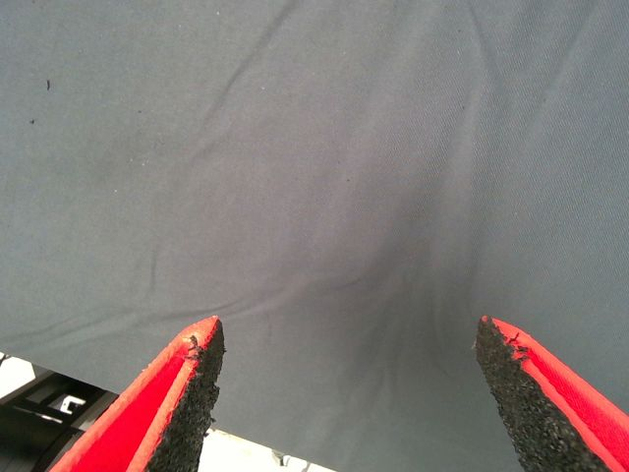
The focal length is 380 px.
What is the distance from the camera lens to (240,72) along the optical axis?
200 millimetres

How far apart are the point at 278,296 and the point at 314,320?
0.090 ft

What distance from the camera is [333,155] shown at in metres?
0.21

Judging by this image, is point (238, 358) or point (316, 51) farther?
point (238, 358)

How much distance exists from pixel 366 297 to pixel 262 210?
3.22 inches

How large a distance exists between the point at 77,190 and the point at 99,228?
2.5 centimetres

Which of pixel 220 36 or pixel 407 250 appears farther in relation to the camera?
pixel 407 250

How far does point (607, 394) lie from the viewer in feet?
0.81

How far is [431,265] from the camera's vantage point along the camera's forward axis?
22.8 centimetres

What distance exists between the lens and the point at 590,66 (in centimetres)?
19.9

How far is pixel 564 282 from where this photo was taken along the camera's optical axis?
23.0cm

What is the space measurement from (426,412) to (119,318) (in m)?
0.21

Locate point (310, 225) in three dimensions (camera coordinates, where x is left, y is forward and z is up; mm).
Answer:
(4, 222, 10)

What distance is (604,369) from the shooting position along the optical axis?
0.801 feet

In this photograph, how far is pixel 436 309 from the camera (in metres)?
0.23

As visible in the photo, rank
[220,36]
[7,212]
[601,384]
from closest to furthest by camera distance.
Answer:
[220,36] < [7,212] < [601,384]

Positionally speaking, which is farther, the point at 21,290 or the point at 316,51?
the point at 21,290

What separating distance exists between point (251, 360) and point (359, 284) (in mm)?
87

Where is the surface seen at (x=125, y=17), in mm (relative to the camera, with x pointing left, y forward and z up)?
(99, 193, 117)

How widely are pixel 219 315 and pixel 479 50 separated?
21.1 cm

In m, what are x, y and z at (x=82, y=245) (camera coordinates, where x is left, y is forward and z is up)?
(0.141, 0.226, -0.001)

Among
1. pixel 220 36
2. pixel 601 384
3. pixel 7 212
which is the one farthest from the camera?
pixel 601 384

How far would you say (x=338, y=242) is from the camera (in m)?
0.23
